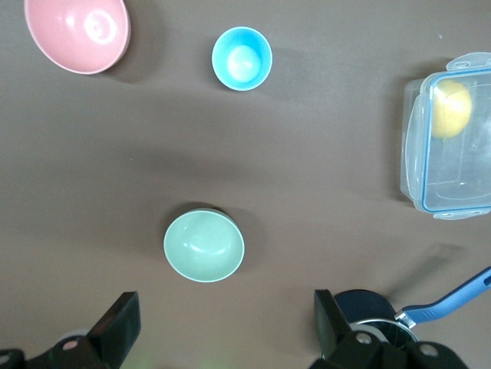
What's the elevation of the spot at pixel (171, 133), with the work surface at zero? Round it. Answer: 0 cm
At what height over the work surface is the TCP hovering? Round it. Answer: 35 cm
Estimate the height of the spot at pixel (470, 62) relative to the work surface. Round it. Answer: 6 cm
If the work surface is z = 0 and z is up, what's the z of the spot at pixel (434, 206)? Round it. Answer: 6 cm
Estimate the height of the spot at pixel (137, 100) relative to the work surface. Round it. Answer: 0 cm
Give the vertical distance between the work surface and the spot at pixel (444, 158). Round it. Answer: 3 cm
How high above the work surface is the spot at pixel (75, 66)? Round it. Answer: 3 cm
